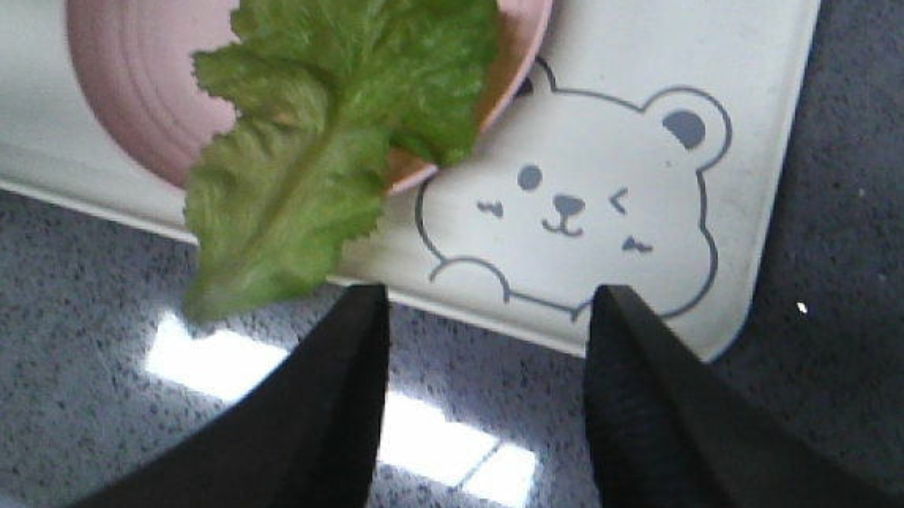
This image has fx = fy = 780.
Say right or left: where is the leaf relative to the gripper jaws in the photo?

left

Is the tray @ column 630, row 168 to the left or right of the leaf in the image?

right

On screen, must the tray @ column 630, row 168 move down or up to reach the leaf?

up

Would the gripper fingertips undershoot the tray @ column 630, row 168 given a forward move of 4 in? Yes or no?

yes

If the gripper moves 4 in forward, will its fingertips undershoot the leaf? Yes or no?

yes

